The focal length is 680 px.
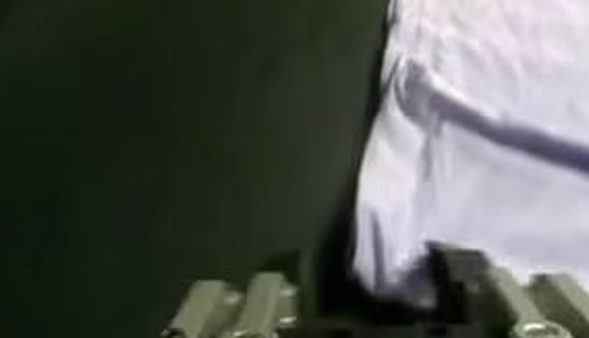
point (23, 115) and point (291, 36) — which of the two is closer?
point (23, 115)

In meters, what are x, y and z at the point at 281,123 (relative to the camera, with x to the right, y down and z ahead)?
(-0.005, -0.020, 0.300)

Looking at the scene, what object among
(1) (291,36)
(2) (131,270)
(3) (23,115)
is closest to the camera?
(2) (131,270)

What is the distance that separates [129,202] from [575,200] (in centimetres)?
18.0

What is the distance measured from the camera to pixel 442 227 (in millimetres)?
273

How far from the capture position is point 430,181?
28.3cm

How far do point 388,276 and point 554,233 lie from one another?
0.07 metres

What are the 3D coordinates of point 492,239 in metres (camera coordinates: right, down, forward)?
(0.080, 0.028, 0.271)

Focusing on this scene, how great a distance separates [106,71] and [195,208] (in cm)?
9.5

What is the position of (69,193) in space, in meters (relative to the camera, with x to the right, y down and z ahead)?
(-0.086, 0.009, 0.271)

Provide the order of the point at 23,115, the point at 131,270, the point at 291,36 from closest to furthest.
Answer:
the point at 131,270 → the point at 23,115 → the point at 291,36

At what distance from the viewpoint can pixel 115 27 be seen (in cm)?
34.4

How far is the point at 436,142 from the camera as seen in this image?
0.955 feet

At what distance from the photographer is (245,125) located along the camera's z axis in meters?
0.30

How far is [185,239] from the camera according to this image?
0.26m

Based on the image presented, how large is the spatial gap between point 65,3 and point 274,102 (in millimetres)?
134

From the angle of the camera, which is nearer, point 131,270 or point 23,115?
point 131,270

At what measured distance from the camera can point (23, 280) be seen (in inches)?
9.68

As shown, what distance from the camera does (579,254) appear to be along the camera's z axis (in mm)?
267

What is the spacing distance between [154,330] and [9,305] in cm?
5.0

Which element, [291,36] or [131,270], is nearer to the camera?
[131,270]

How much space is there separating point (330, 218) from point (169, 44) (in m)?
0.13

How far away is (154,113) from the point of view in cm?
30.3
